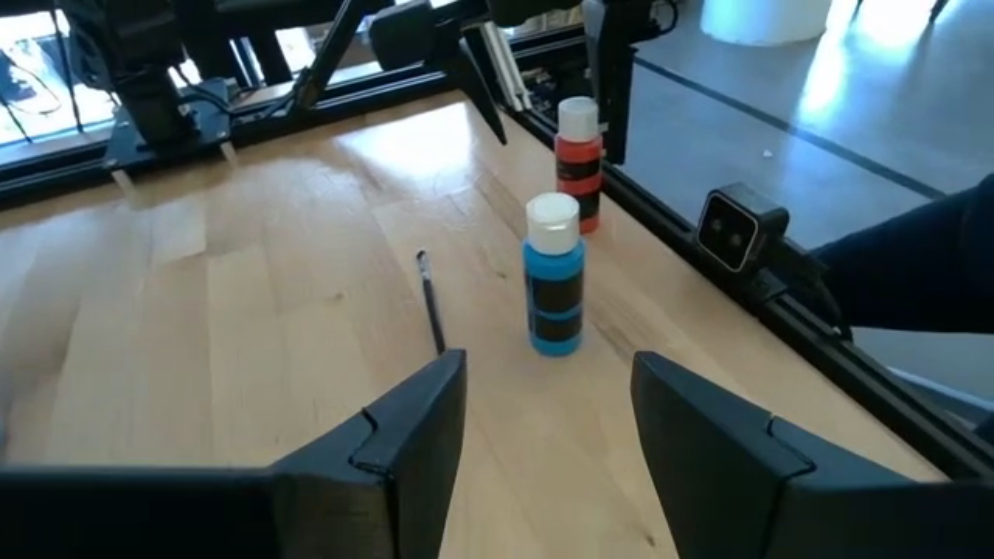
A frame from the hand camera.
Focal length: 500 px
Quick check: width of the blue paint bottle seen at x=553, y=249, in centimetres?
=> roughly 3.1 cm
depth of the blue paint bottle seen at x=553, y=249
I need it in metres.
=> roughly 0.258 m
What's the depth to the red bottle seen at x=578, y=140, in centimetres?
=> roughly 34.7 cm
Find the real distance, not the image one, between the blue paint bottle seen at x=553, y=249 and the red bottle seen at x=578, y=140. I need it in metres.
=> roughly 0.123 m
